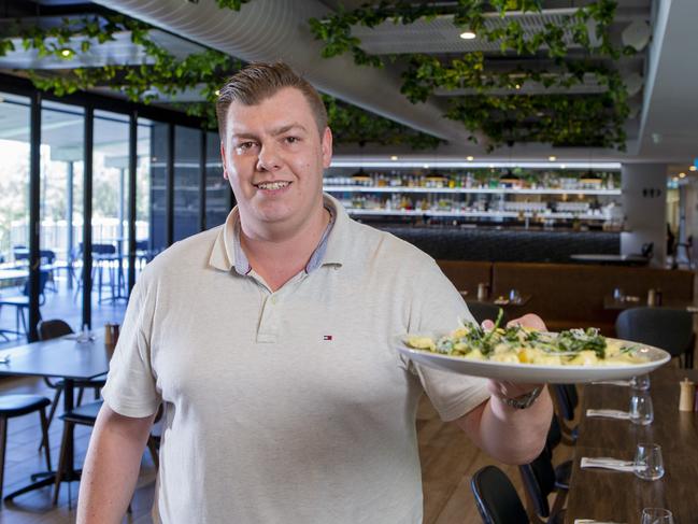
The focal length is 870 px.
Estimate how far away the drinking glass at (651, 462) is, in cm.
301.8
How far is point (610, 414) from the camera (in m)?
3.996
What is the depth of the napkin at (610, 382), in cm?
476.0
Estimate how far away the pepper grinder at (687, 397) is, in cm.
416.8
